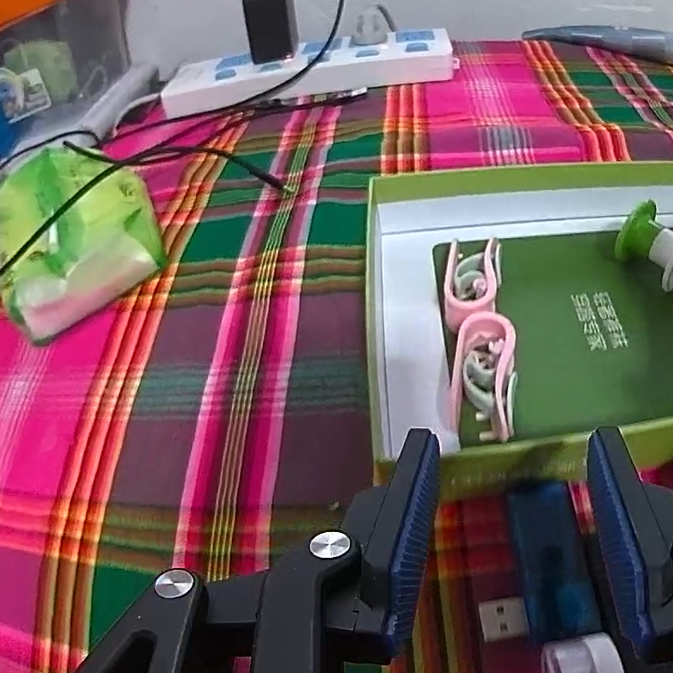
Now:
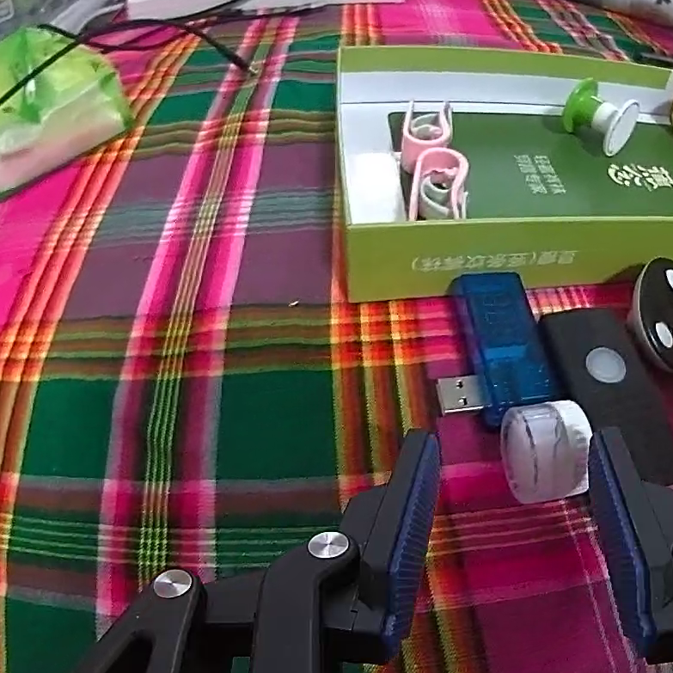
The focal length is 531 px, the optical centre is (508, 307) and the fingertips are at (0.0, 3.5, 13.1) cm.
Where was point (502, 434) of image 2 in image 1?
[540, 665]
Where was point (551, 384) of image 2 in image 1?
[589, 612]
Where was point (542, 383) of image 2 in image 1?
[581, 611]
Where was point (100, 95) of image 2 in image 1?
[126, 239]
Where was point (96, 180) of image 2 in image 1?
[132, 332]
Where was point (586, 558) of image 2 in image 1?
out of view
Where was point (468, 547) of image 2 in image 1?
out of view
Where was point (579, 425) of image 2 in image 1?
[611, 669]
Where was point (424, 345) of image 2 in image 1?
[468, 555]
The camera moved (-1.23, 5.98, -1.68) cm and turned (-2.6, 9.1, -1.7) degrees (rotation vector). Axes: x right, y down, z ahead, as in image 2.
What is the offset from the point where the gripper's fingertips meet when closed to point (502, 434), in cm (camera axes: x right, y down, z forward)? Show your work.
Match in image 1: (540, 665)
Lens distortion: too large to triangulate
Depth: about 14.2 cm
Right of the camera = (x - centre x) * depth / focal length = (502 - 508) * 14.2 / 531 = -0.2 cm
Down from the camera = (y - centre y) * depth / focal length = (434 - 307) * 14.2 / 531 = 3.4 cm
From the fingertips = (right, down, depth) - fingertips = (-0.2, 3.4, 14.2) - (0.0, 3.5, 13.1) = (-0.2, -0.1, 1.1) cm
Between the fingers? maybe
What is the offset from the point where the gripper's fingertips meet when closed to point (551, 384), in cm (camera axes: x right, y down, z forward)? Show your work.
Match in image 1: (589, 612)
Lens distortion: too large to triangulate
Depth: about 15.5 cm
Right of the camera = (x - centre x) * depth / focal length = (551 - 508) * 15.5 / 531 = 1.3 cm
Down from the camera = (y - centre y) * depth / focal length = (384 - 307) * 15.5 / 531 = 2.2 cm
From the fingertips = (right, down, depth) - fingertips = (1.3, 2.2, 15.5) - (0.0, 3.5, 13.1) = (1.3, -1.3, 2.4) cm
Between the fingers? no
